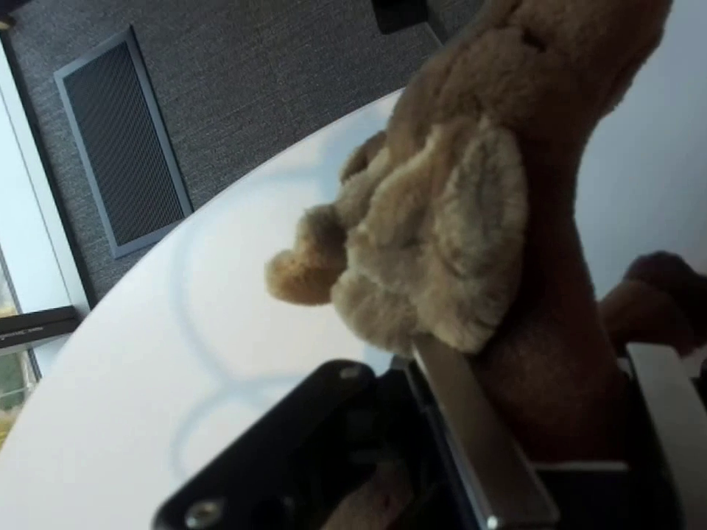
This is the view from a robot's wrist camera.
in the picture how much farther away point (x=251, y=222) is than the moose at pixel (x=493, y=199) Answer: 0.141 meters
Could you work out the distance between the moose at pixel (x=493, y=199) and point (x=60, y=333)? Answer: 1.357 meters
How far does point (x=374, y=98) sit from point (x=47, y=158)? Answer: 0.882 meters
What's the range from the camera to point (x=374, y=98)? Answer: 1.036 meters
whats closer to the camera point (x=605, y=159) or point (x=47, y=158) Answer: point (x=605, y=159)
So how far away from us is point (x=187, y=115) in this picture? Answer: 1.215 meters
In the actual world, point (x=110, y=220) is how far from point (x=251, y=222)? Answer: 1.206 meters
Estimate the camera's range to point (x=110, y=220). Answer: 1.327 meters
